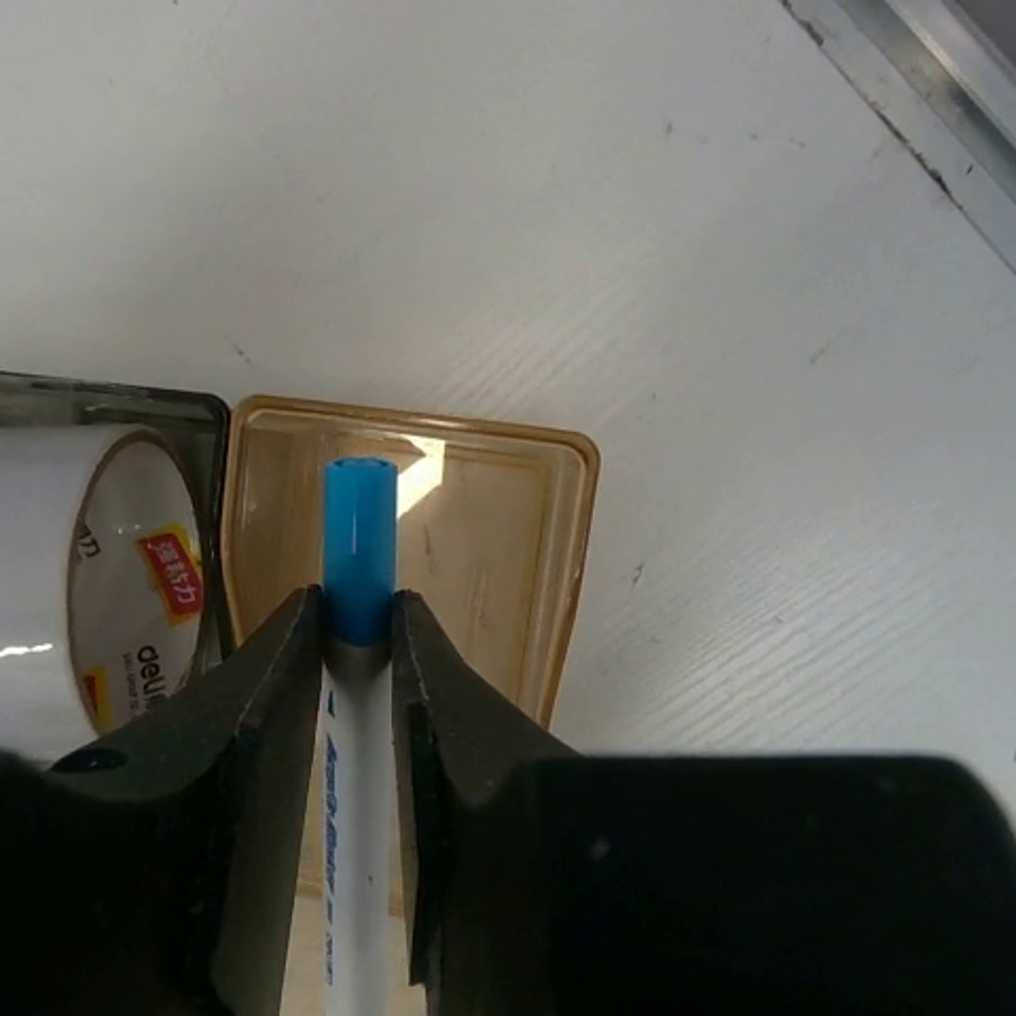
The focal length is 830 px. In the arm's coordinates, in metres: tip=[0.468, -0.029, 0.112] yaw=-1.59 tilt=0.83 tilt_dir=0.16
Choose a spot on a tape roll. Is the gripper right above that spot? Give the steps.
Tape roll: at (41, 581)
Spot straight below the gripper: (357, 612)
Offset right in the picture ≈ -0.070 m
Offset up in the picture ≈ 0.002 m
Picture right, in the arm's axes = (cos(yaw), sin(yaw)) = (cos(-1.59), sin(-1.59)) = (-0.019, -1.000)
Picture up, in the arm's axes = (-sin(yaw), cos(yaw)) = (1.000, -0.019)
Move = offset right · picture right + offset up · picture up = -0.070 · (-0.019, -1.000) + 0.002 · (1.000, -0.019) = (0.003, 0.070) m
Target = tip + move = (0.468, -0.029) + (0.003, 0.070) = (0.471, 0.041) m
Length of the move = √(0.003² + 0.070²) = 0.070 m
Lined up (within 0.02 m)? 0.070 ≥ 0.02, so no
